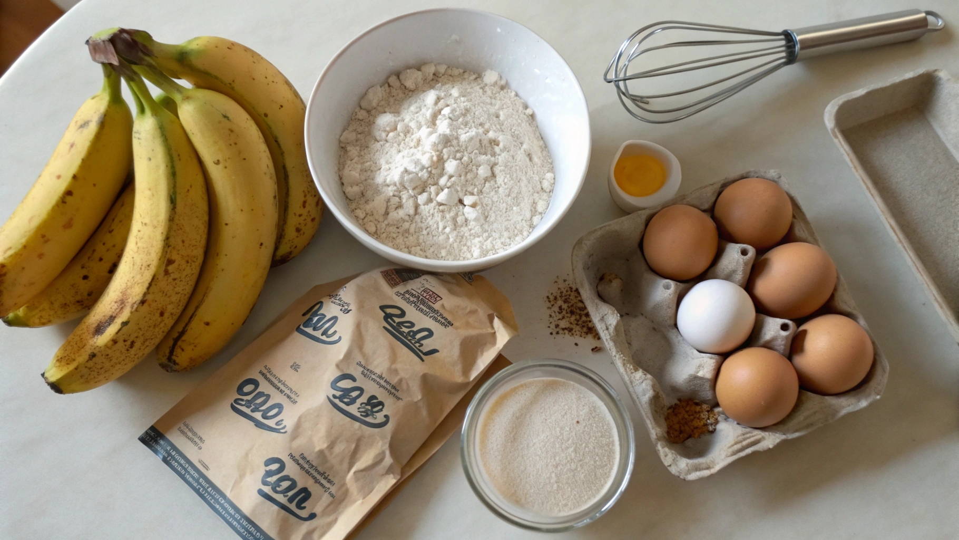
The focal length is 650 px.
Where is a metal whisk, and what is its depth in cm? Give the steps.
Pixel: (733, 52)
Endpoints: (606, 82), (940, 18)
Apparent span = sqrt((940 - 606)^2 + (82 - 18)^2) = 340 px
Physical span ≈ 24.5 cm
Depth = focal length * physical span / apparent span = 650 * 24.5 / 340 = 46.8 cm
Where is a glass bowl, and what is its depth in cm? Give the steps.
Pixel: (481, 476)
Endpoints: (543, 359), (547, 531)
Apparent span = sqrt((547 - 543)^2 + (531 - 359)^2) = 172 px
Physical span ≈ 9.7 cm
Depth = focal length * physical span / apparent span = 650 * 9.7 / 172 = 36.7 cm
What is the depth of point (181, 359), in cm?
37.7
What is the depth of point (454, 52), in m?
0.426
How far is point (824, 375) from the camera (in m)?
0.364
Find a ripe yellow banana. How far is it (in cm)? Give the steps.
Pixel: (144, 255)
Endpoints: (104, 382), (178, 123)
Apparent span = sqrt((178 - 104)^2 + (382 - 123)^2) = 269 px
Physical span ≈ 14.3 cm
Depth = focal length * physical span / apparent span = 650 * 14.3 / 269 = 34.6 cm
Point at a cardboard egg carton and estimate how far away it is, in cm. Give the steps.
Pixel: (682, 365)
Endpoints: (584, 236), (805, 432)
Apparent span = sqrt((805 - 584)^2 + (432 - 236)^2) = 295 px
Physical span ≈ 17.5 cm
Depth = focal length * physical span / apparent span = 650 * 17.5 / 295 = 38.6 cm
